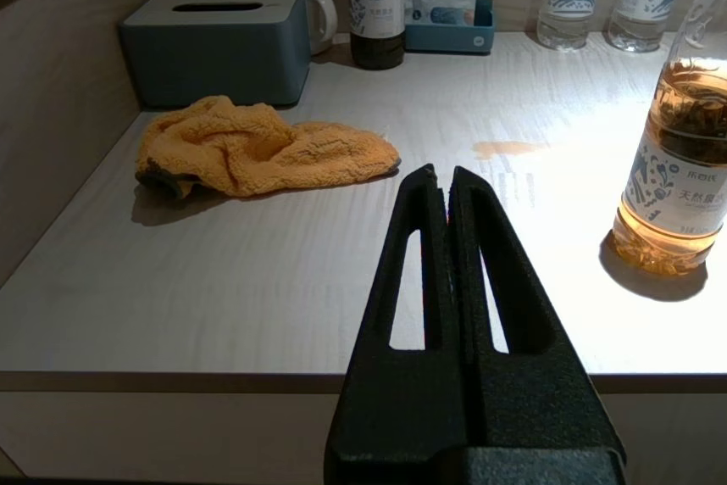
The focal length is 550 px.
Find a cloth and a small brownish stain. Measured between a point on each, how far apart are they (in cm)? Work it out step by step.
Cloth: at (217, 145), depth ≈ 43.7 cm
Small brownish stain: at (488, 149), depth ≈ 50.5 cm
Gap across the image ≈ 22.6 cm
Depth gap = 50.5 - 43.7 = 6.8 cm
Straight-line distance = sqrt(gap across the image^2 + depth gap^2) = sqrt(22.6^2 + 6.8^2) = 23.6 cm
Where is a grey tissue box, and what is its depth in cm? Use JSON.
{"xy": [213, 43], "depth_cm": 52.2}
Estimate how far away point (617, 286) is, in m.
0.369
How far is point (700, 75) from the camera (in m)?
0.300
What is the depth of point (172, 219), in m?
0.437
